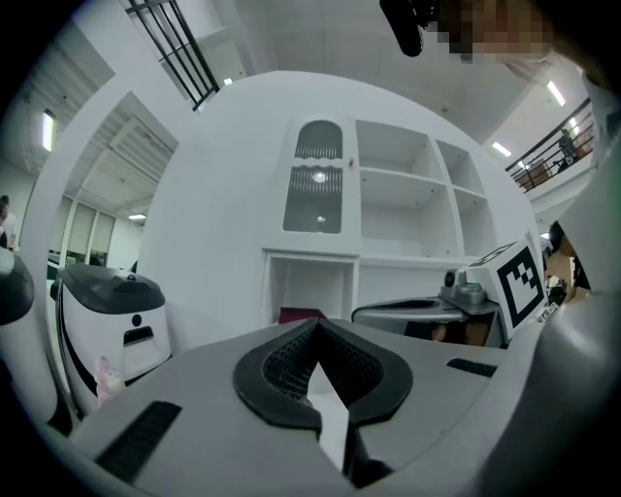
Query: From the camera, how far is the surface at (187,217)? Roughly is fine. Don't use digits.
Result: Eighty centimetres.
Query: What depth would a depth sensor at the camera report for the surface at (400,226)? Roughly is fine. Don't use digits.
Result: Sixty-seven centimetres.
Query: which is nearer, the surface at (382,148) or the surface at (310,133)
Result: The surface at (310,133).
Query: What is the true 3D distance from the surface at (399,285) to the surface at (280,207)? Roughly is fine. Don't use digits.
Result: Sixty-two centimetres.
